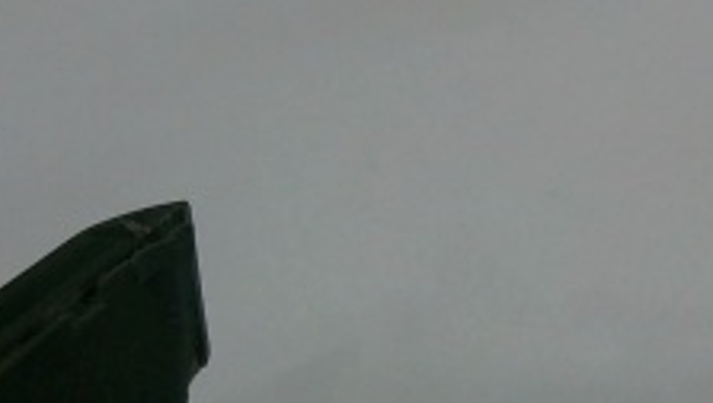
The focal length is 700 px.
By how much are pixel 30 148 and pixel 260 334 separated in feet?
0.39

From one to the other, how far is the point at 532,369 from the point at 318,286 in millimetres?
63

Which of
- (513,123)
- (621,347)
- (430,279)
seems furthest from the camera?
(513,123)

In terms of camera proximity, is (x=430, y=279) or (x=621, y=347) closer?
(x=621, y=347)

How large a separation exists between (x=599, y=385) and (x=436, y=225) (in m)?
0.07

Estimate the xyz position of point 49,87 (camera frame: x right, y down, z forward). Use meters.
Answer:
(-0.110, -0.042, 0.279)

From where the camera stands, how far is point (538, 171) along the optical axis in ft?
0.71

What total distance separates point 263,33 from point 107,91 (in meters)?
0.06

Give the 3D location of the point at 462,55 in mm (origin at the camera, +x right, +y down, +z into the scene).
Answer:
(42, -57, 269)

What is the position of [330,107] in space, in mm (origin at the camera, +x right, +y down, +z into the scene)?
(-8, -34, 253)

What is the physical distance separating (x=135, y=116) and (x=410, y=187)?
105 millimetres

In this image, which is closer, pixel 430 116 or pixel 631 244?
pixel 631 244

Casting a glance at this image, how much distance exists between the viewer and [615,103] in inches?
9.42

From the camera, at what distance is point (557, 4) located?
0.29 meters

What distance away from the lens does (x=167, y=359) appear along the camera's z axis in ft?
0.28

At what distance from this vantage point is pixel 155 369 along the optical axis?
0.267 ft

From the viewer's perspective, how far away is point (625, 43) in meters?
0.27

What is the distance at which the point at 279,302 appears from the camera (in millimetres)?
192

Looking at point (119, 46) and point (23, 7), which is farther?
point (23, 7)

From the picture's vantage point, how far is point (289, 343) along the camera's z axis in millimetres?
182

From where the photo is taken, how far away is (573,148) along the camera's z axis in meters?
0.22

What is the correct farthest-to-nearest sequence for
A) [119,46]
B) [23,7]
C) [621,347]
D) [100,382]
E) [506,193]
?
[23,7]
[119,46]
[506,193]
[621,347]
[100,382]

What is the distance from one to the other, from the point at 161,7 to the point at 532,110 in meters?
0.17
